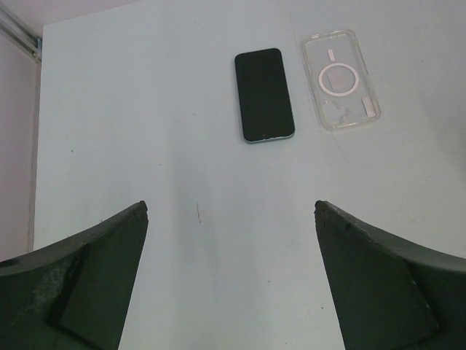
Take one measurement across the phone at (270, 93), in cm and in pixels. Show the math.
True size ≈ 6.8 cm
Opposite edges: (239, 99), (287, 91)
Size in the image = √((287 - 239)² + (99 - 91)²) = 49 px
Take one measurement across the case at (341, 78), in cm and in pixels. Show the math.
True size ≈ 8.1 cm
Opposite edges: (310, 86), (367, 72)
Size in the image = √((367 - 310)² + (86 - 72)²) = 59 px
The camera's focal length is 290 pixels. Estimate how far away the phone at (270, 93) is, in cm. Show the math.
Distance = focal length × true size / size in the image = 290 × 6.8 / 49 = 40.2 cm
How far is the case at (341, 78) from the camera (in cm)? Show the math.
Distance = focal length × true size / size in the image = 290 × 8.1 / 59 = 39.8 cm
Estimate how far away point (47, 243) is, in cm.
39.6
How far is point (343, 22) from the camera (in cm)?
42.3
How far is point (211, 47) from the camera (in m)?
0.444
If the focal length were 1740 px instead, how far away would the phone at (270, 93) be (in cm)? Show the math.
Distance = focal length × true size / size in the image = 1740 × 6.8 / 49 = 241.5 cm
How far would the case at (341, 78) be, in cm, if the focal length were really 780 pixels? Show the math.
Distance = focal length × true size / size in the image = 780 × 8.1 / 59 = 107.1 cm
